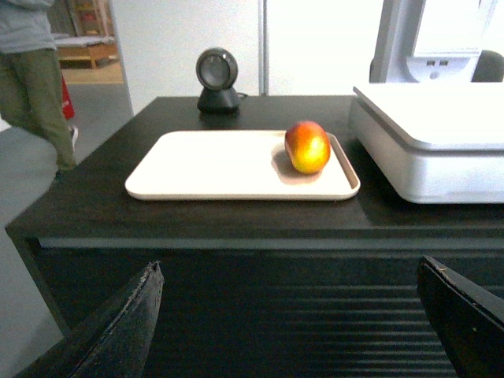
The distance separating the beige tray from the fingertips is 369 mm.
